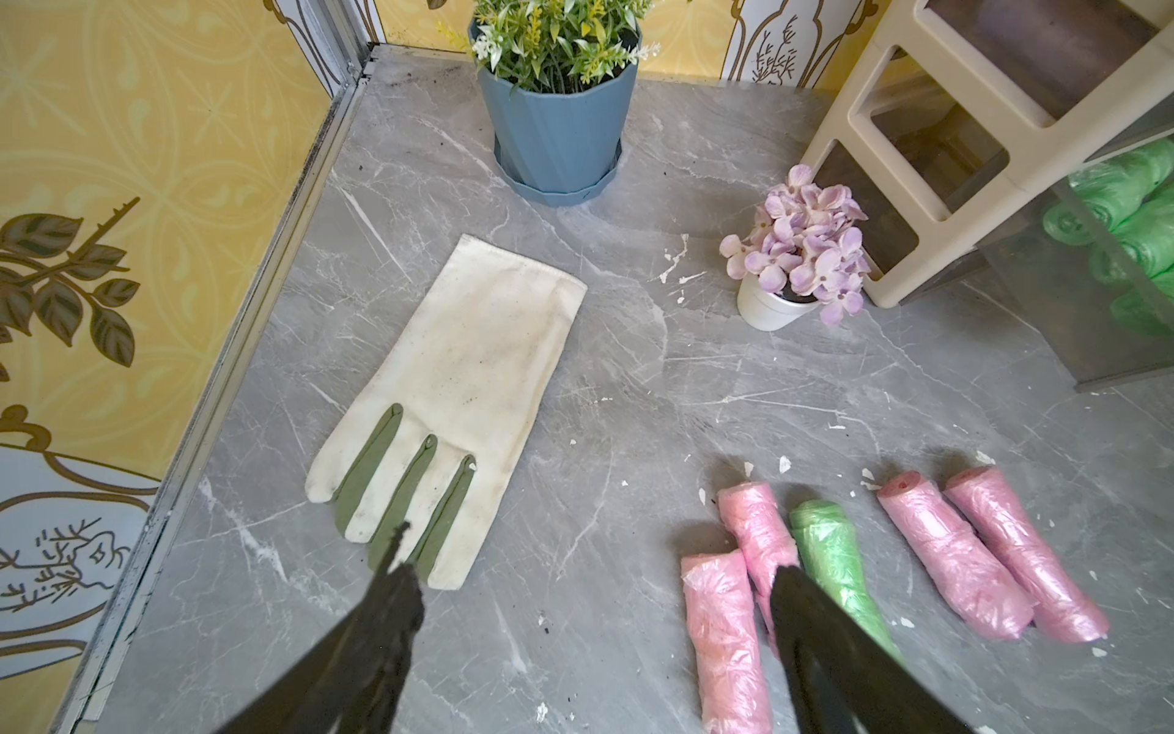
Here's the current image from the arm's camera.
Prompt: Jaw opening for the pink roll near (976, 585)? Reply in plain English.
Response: Best guess: 1.5 inches.

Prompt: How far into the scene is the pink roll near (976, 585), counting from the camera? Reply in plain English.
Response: Maybe 10.7 inches.

